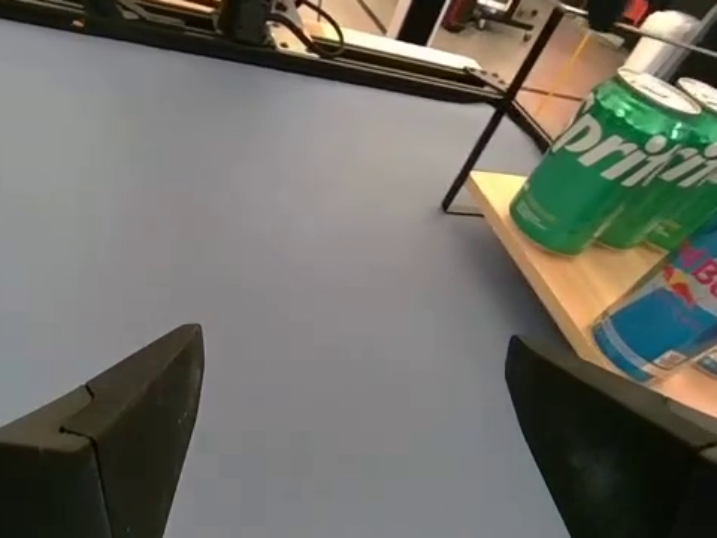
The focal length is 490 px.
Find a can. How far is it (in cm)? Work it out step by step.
Position in the image: (614, 148)
Opposite edges: (563, 133), (633, 186)
Span in the image = √((633 - 563)² + (186 - 133)²) = 88 px
Physical span ≈ 5.6 cm
Depth = focal length · physical span / span in the image = 490 · 5.6 / 88 = 31.2 cm
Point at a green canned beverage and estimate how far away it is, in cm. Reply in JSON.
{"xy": [713, 169], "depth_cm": 32.1}
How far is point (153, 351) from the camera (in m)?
0.088
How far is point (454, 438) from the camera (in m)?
0.274
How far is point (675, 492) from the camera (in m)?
0.064
